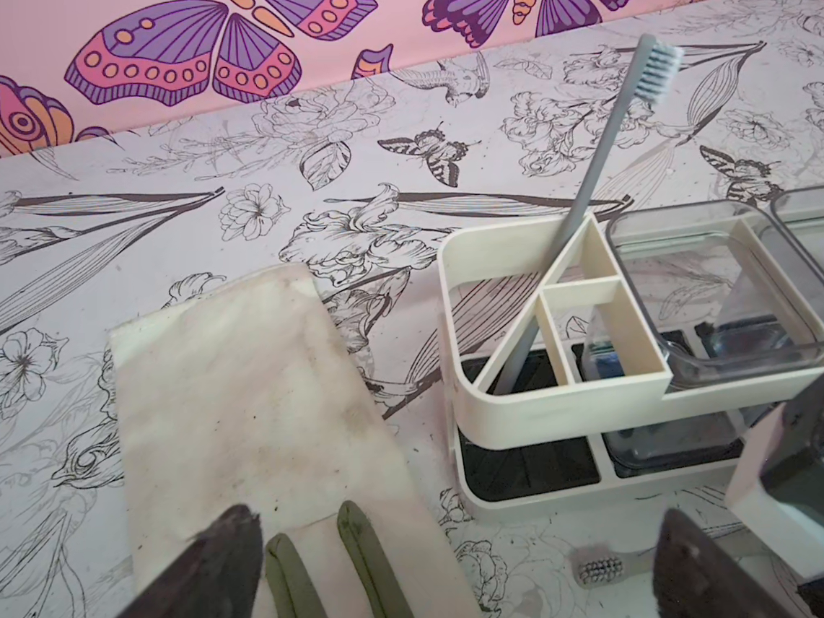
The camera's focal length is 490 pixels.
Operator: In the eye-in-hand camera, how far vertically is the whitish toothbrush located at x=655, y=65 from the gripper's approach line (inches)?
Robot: 2.7 up
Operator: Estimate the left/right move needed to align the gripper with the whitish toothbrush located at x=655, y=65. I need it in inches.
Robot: 2.8 to the right
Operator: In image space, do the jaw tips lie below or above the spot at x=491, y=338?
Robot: below
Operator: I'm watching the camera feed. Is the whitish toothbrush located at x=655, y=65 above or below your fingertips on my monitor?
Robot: above
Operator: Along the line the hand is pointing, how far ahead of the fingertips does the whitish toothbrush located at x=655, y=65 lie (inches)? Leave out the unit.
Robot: 5.0
